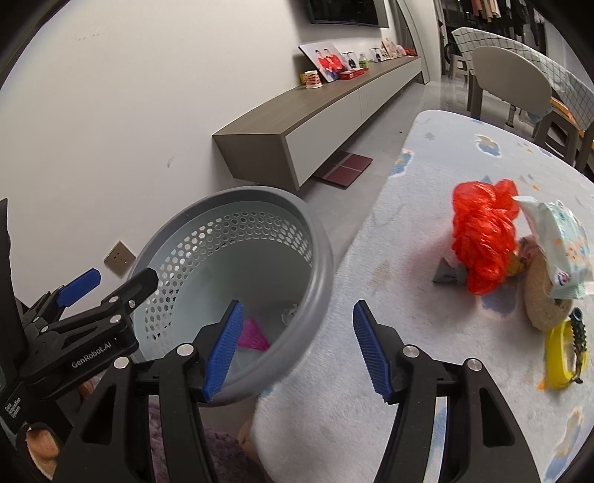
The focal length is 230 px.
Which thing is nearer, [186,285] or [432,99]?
[186,285]

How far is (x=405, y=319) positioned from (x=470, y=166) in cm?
27.0

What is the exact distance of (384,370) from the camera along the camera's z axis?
69 millimetres

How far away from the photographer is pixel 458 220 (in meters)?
0.149

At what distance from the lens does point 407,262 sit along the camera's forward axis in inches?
7.65

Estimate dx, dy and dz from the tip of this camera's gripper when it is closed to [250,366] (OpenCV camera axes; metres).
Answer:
(-0.036, 0.045, 0.019)

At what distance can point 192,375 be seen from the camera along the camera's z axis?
66mm

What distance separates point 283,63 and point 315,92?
0.250 meters

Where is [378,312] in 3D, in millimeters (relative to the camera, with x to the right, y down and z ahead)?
(65, 48, 174)

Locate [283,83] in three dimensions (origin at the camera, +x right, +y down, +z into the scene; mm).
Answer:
(-70, -775, 826)

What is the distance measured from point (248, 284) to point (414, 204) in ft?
1.012

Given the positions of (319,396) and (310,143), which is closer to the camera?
(319,396)

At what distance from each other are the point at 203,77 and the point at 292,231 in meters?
0.702

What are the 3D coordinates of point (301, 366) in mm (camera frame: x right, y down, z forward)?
(2, 87, 162)

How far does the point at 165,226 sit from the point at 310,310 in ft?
0.817

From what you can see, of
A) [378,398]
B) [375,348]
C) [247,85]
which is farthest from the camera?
[247,85]

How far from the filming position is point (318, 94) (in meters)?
0.734

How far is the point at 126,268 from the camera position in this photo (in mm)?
587

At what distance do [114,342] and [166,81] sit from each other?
2.501 feet

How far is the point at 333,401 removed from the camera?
14.0cm

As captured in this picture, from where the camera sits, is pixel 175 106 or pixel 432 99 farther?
pixel 432 99

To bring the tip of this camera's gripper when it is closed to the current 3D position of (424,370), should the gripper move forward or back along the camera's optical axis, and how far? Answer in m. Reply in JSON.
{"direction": "back", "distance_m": 0.067}

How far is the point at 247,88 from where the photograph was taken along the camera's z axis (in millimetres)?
709

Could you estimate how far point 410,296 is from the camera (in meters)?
0.175

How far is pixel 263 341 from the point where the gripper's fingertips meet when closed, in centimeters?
32.3

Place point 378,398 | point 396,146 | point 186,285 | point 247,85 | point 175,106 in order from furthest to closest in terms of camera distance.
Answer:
1. point 396,146
2. point 247,85
3. point 175,106
4. point 186,285
5. point 378,398

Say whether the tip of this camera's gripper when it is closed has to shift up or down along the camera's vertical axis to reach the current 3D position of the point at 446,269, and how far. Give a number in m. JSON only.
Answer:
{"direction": "up", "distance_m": 0.023}
